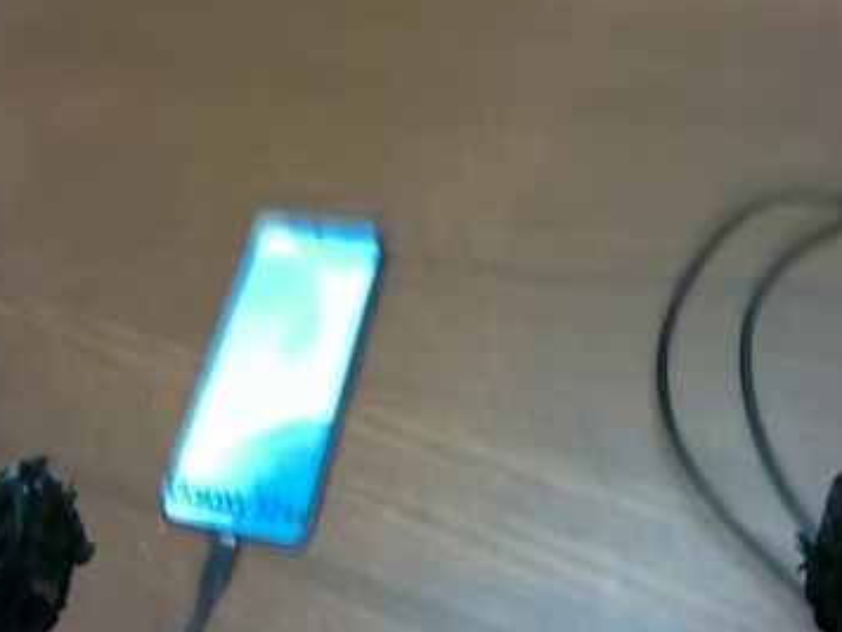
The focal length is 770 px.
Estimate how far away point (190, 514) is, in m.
0.35
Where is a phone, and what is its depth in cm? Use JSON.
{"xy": [247, 476], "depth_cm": 35.6}
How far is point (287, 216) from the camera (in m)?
0.44
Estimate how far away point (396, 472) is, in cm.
35.2
